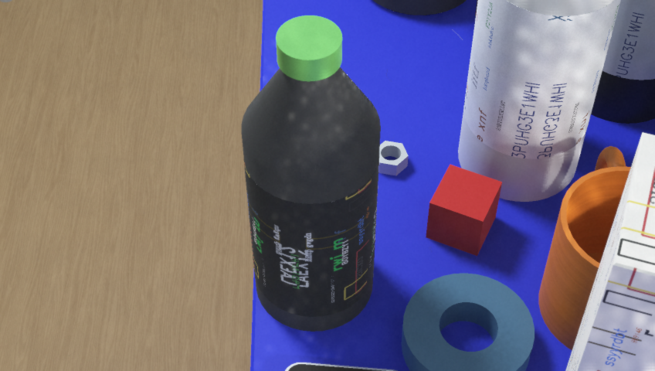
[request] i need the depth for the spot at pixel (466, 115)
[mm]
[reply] 651 mm
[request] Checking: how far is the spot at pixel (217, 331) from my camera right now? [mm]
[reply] 1449 mm
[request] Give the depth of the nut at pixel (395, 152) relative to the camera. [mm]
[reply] 686 mm
